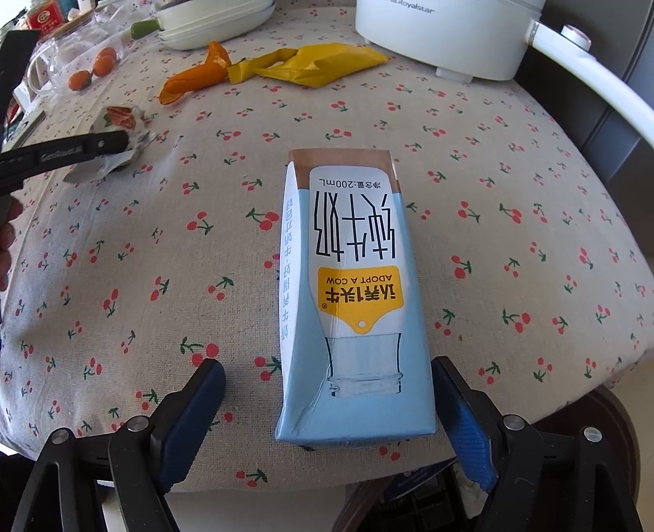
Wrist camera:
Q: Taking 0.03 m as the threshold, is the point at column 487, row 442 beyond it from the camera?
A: yes
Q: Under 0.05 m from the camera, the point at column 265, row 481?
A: no
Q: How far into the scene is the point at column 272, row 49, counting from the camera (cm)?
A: Looks like 26.3 cm.
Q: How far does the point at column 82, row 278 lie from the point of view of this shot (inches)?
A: The camera is 5.4 in from the point at column 82, row 278.
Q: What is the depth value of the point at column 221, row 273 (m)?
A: It's 0.130 m away.
